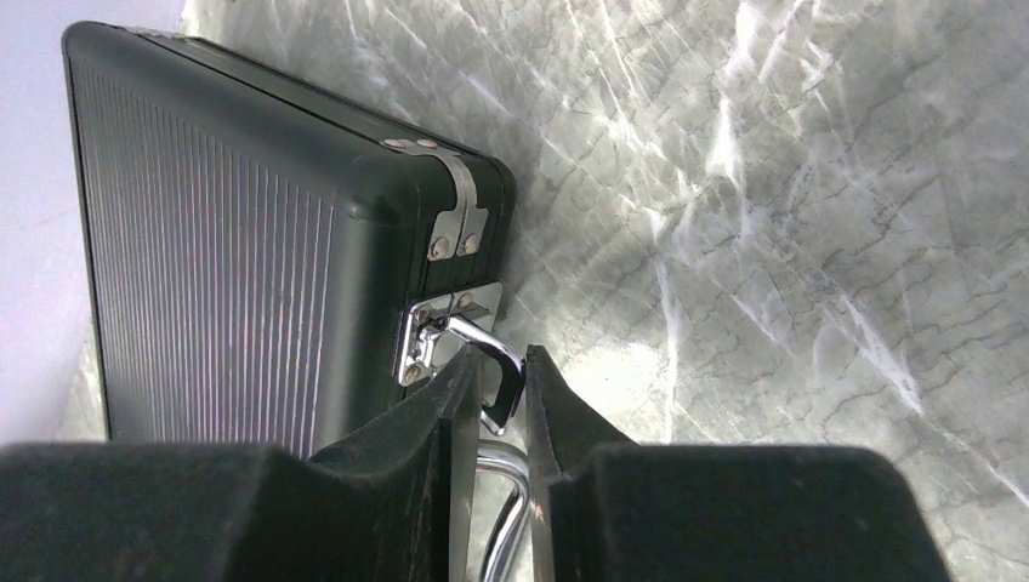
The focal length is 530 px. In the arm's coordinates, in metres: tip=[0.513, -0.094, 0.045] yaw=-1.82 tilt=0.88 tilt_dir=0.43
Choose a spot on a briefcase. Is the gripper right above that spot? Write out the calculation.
Briefcase: at (297, 223)
Spot straight below the gripper: (568, 327)
Offset right in the image: about -0.046 m
Offset up in the image: about 0.037 m
Image right, in the arm's axes = (cos(yaw), sin(yaw)) = (cos(-1.82), sin(-1.82)) = (-0.247, -0.969)
Image up, in the arm's axes = (-sin(yaw), cos(yaw)) = (0.969, -0.247)
Move = offset right * image right + offset up * image up = -0.046 * (-0.247, -0.969) + 0.037 * (0.969, -0.247) = (0.047, 0.035) m
New position = tip + move = (0.513, -0.094) + (0.047, 0.035) = (0.560, -0.059) m
Length of the move = sqrt(0.047^2 + 0.035^2) = 0.059 m
Lined up (within 0.02 m)? 0.059 >= 0.02, so no
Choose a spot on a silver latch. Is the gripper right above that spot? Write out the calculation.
Silver latch: at (459, 224)
Spot straight below the gripper: (568, 327)
Offset right in the image: about -0.015 m
Offset up in the image: about 0.035 m
Image right, in the arm's axes = (cos(yaw), sin(yaw)) = (cos(-1.82), sin(-1.82)) = (-0.247, -0.969)
Image up, in the arm's axes = (-sin(yaw), cos(yaw)) = (0.969, -0.247)
Move = offset right * image right + offset up * image up = -0.015 * (-0.247, -0.969) + 0.035 * (0.969, -0.247) = (0.038, 0.006) m
New position = tip + move = (0.513, -0.094) + (0.038, 0.006) = (0.551, -0.088) m
Length of the move = sqrt(0.038^2 + 0.006^2) = 0.038 m
Lined up (within 0.02 m)? 0.038 >= 0.02, so no
